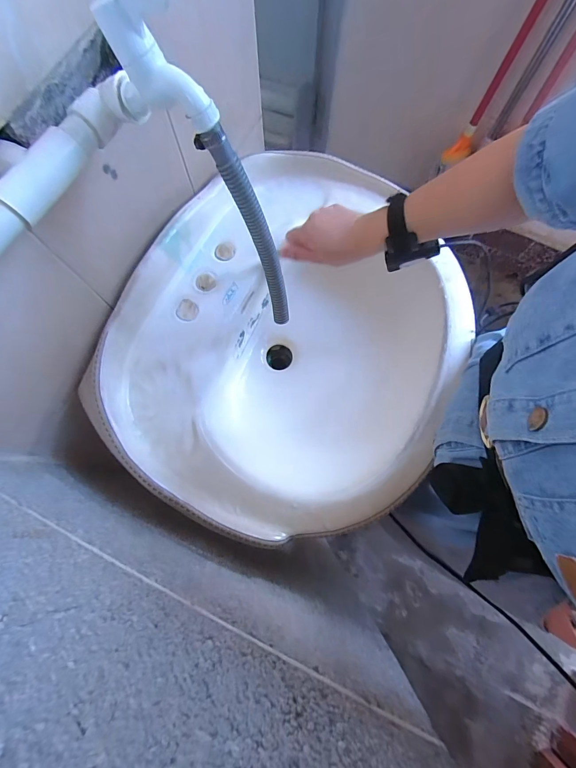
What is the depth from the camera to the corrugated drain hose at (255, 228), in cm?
34.6
